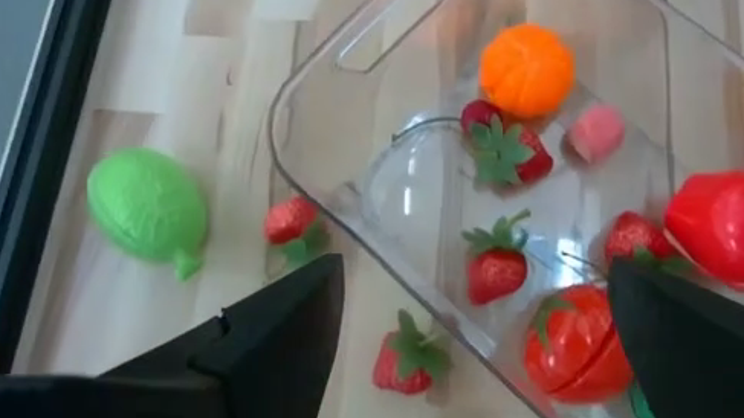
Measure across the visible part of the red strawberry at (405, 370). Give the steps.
Real size ≈ 3.1 cm
Opposite edges: (394, 391), (426, 335)
Size in pixels = √((426 - 394)² + (391 - 335)²) = 64 px
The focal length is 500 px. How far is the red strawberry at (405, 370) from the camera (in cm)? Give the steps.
Depth = focal length × real size / size in pixels = 500 × 3.1 / 64 = 24.2 cm
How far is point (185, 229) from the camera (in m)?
0.253
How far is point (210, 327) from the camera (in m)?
0.071
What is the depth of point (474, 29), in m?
0.310
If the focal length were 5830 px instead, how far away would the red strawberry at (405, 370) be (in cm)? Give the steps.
Depth = focal length × real size / size in pixels = 5830 × 3.1 / 64 = 282.4 cm
